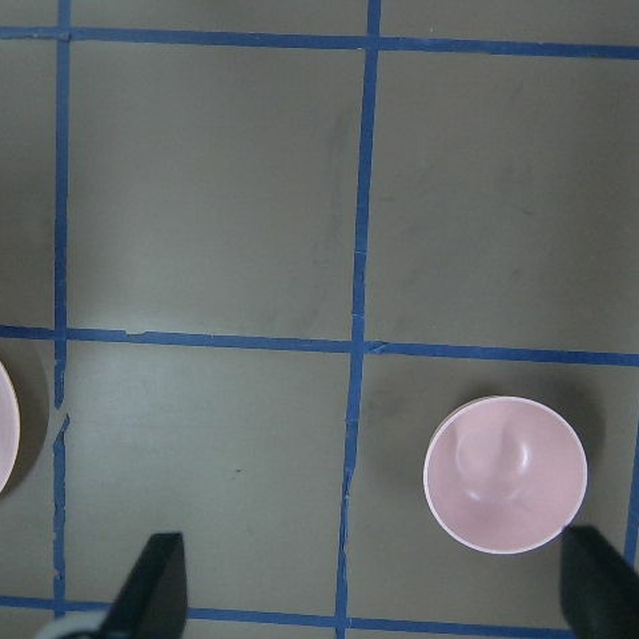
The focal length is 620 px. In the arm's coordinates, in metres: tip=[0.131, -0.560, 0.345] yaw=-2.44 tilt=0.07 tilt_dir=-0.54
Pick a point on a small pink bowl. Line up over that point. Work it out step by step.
Small pink bowl: pixel (505, 465)
Where the gripper would land: (351, 374)
Offset right in the picture ~ 0.124 m
Offset up in the picture ~ -0.078 m
Picture right, in the arm's axes = (cos(yaw), sin(yaw)) = (cos(-2.44), sin(-2.44)) = (-0.764, -0.645)
Picture up, in the arm's axes = (-sin(yaw), cos(yaw)) = (0.645, -0.764)
Move = offset right * picture right + offset up * picture up = 0.124 * (-0.764, -0.645) + (-0.078) * (0.645, -0.764) = (-0.145, -0.020) m
Target = tip + move = (0.131, -0.560) + (-0.145, -0.020) = (-0.014, -0.580) m
Length of the move = sqrt((-0.145)**2 + (-0.020)**2) = 0.146 m
Lined up already (within 0.02 m)? 0.146 >= 0.02, so no
